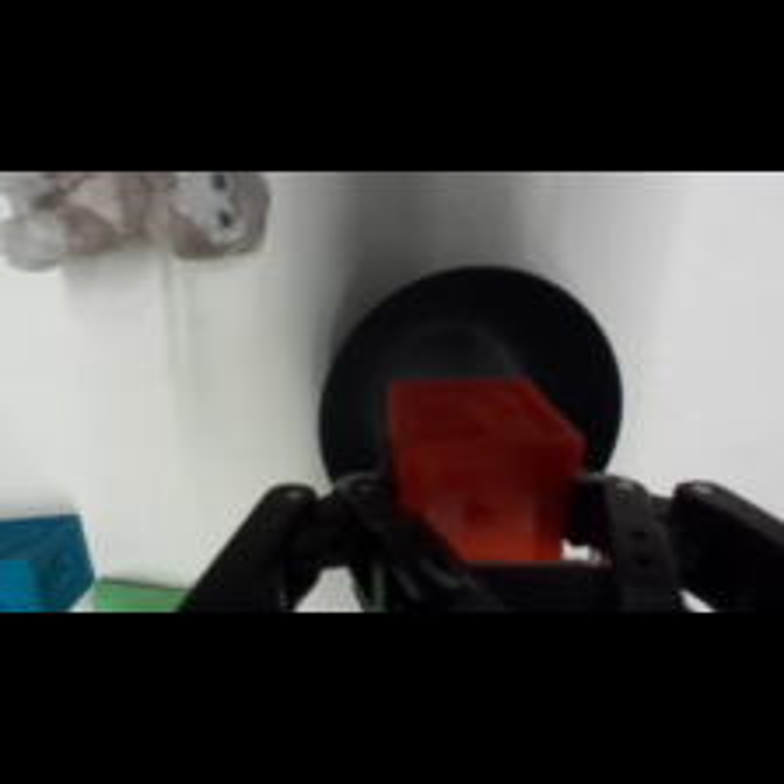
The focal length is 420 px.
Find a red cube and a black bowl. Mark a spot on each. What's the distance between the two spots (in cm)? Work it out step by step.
Red cube: at (477, 474), depth ≈ 12.0 cm
Black bowl: at (358, 376), depth ≈ 26.3 cm
Gap in the image plane ≈ 5.7 cm
Depth gap = 26.3 - 12.0 = 14.3 cm
Straight-line distance = √(gap in the image plane² + depth gap²) = √(5.7² + 14.3²) = 15.4 cm
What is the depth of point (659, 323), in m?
0.30
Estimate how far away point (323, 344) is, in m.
0.28
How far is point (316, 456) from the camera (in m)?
0.30
